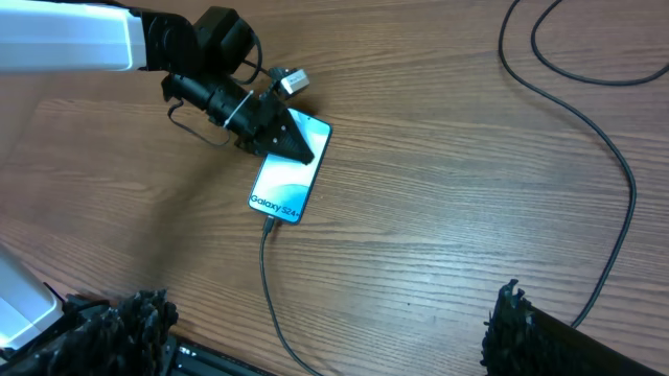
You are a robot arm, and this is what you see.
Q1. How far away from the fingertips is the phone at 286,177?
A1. About 39.7 centimetres.

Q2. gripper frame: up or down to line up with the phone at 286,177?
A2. Down.

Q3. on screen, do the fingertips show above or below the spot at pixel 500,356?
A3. Above.

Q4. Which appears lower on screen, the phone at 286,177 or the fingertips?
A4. The fingertips.

